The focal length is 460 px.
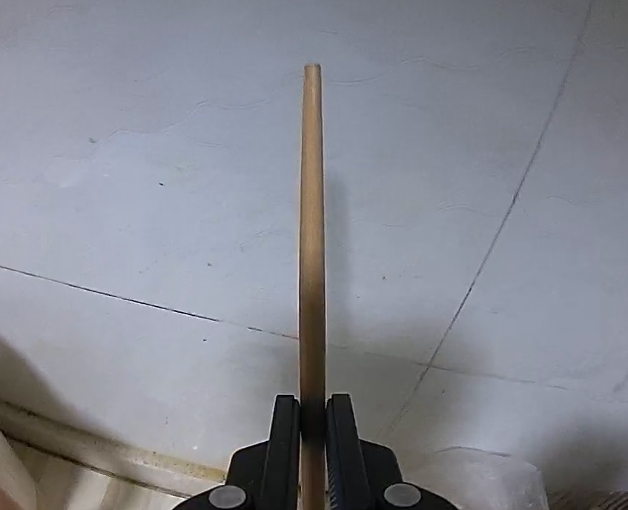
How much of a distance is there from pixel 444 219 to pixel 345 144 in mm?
50

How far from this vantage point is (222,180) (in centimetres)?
17.7

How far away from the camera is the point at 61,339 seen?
0.253 meters

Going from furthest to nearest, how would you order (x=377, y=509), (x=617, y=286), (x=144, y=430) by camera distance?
(x=144, y=430), (x=617, y=286), (x=377, y=509)

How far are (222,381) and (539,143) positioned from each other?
0.681 feet

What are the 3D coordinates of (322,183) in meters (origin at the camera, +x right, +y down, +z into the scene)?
(0.002, -0.020, 0.123)

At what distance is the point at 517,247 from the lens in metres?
0.178

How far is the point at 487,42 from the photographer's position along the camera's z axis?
0.133 m

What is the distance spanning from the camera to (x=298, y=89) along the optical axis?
0.152 metres

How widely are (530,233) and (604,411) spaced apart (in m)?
0.158

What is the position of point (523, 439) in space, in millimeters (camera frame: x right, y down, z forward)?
(139, 119, 258)

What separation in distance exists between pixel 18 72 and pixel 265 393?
8.45 inches

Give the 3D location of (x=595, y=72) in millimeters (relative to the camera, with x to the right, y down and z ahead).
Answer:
(100, -67, 130)

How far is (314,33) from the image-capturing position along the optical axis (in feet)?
0.457

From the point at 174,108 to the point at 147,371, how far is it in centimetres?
16.8

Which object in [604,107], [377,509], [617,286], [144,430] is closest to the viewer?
[377,509]

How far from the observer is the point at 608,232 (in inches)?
6.57

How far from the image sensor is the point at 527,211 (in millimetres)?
168

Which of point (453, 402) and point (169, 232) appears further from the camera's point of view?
point (453, 402)

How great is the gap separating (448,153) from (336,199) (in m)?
0.047

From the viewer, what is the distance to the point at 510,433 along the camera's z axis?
0.255 meters

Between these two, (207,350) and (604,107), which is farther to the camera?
(207,350)

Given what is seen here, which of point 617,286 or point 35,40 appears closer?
point 35,40
